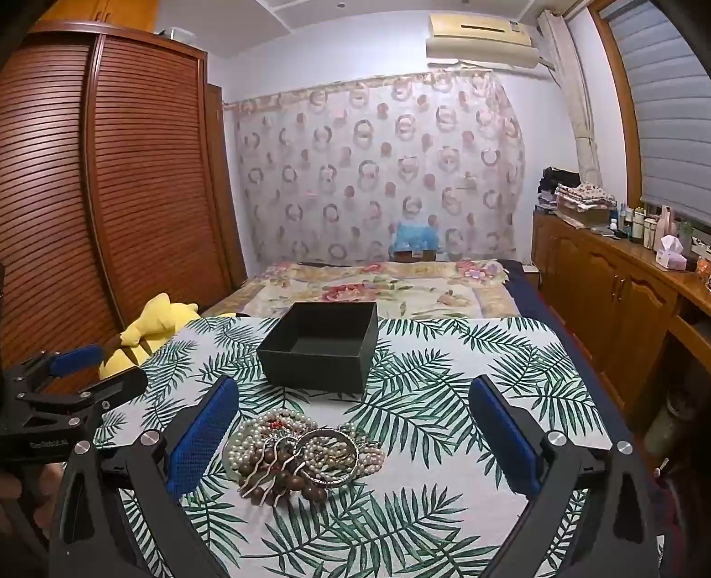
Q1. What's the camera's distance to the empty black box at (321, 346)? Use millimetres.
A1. Maybe 410 millimetres.

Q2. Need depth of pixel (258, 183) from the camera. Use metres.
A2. About 2.180 metres.

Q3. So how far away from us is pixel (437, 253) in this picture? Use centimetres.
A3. Approximately 211.6 centimetres.

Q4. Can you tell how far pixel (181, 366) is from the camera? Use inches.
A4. The depth is 15.1 inches.

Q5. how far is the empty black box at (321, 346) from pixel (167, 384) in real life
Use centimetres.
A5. Close to 25.4 centimetres.

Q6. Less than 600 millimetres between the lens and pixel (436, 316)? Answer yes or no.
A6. No

